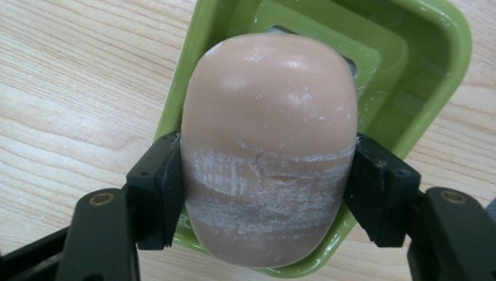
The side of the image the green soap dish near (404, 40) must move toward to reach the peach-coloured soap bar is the left.
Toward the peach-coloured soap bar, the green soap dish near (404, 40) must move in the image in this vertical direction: down.
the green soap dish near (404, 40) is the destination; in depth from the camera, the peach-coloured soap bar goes farther
